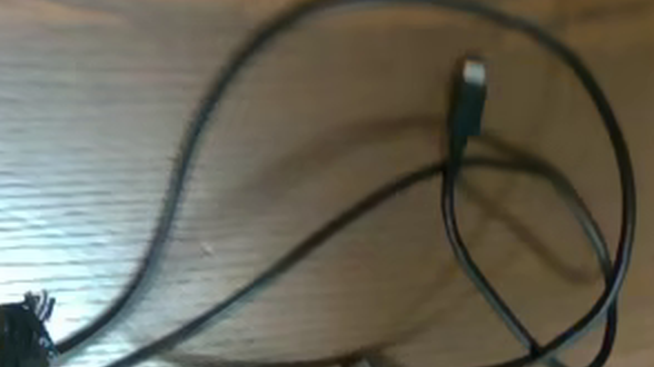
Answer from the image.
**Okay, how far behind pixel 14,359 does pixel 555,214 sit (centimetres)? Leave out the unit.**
21.1

